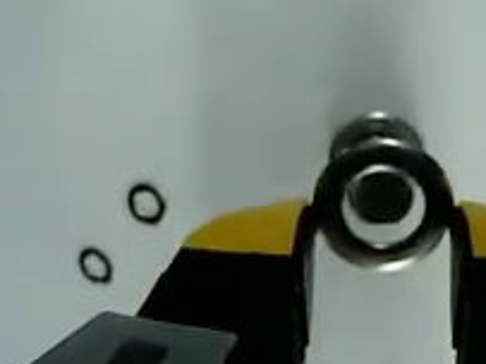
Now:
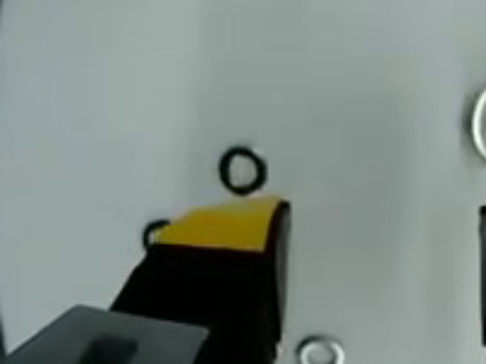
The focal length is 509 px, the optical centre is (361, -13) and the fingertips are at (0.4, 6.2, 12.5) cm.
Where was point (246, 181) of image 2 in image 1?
[151, 212]
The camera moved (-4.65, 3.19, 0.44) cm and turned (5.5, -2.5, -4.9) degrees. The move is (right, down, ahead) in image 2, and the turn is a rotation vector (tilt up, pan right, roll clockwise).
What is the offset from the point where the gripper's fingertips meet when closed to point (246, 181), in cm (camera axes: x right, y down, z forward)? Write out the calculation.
In image 1: (151, 212)
Lens distortion: too large to triangulate
Depth by eye ≈ 18.0 cm
Right of the camera ≈ -4.4 cm
Down from the camera ≈ 7.4 cm
From the fingertips = (right, down, depth) - fingertips = (-4.4, 7.4, 18.0) - (0.4, 6.2, 12.5) = (-4.8, 1.2, 5.5) cm
Would the fingertips close on that exact spot? no
